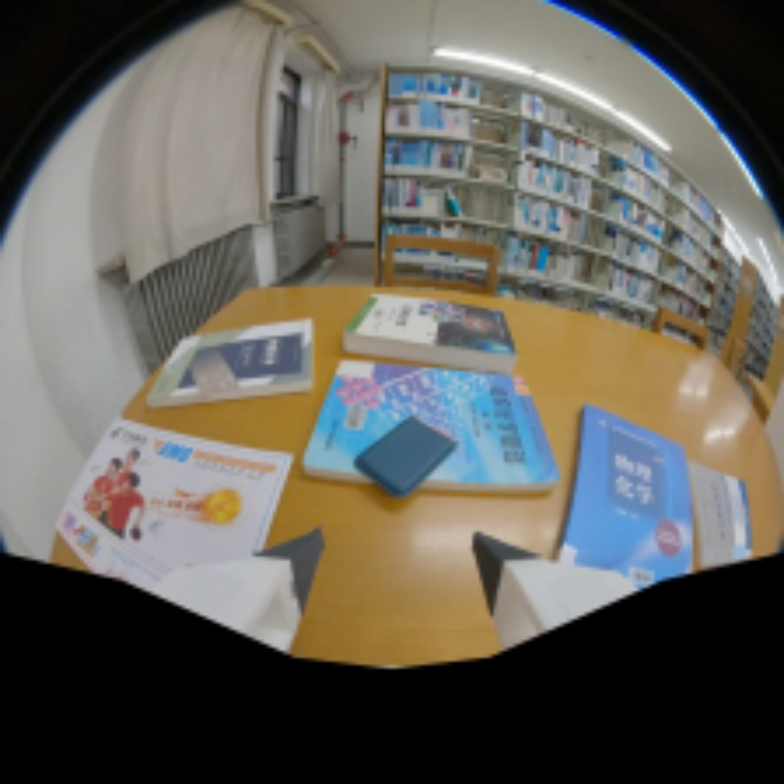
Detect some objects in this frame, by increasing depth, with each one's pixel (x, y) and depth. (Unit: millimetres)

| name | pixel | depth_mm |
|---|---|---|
| dark blue case | [400, 460] | 284 |
| blue textbook | [502, 439] | 315 |
| gray and navy book | [271, 358] | 420 |
| white book | [467, 337] | 453 |
| wooden chair | [393, 243] | 929 |
| metal radiator | [183, 295] | 1260 |
| metal radiator | [299, 225] | 2719 |

